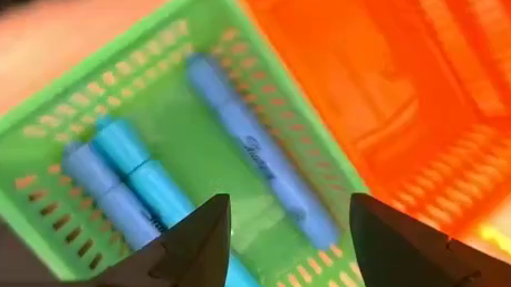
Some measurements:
Operator: Suppose the image were accidentally flipped top-to-bottom. On which side of centre would the orange bin at pixel (403, 25) then be, right or left?
Robot: right
Operator: Suppose a robot must pull the orange bin at pixel (403, 25), not push it, so it lines up with the image centre. Which side of the orange bin at pixel (403, 25) should the gripper hold, left or right?
Robot: left
